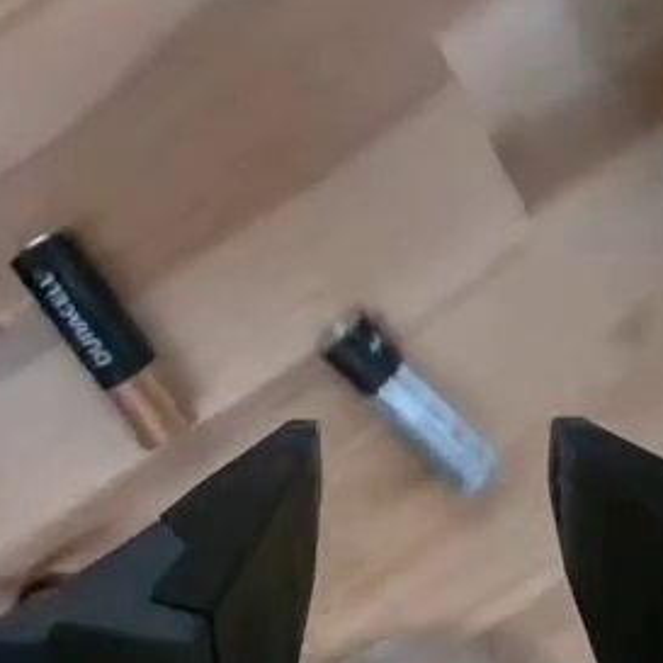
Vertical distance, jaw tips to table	0.08 meters
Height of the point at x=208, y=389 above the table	0.00 meters
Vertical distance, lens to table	0.18 meters
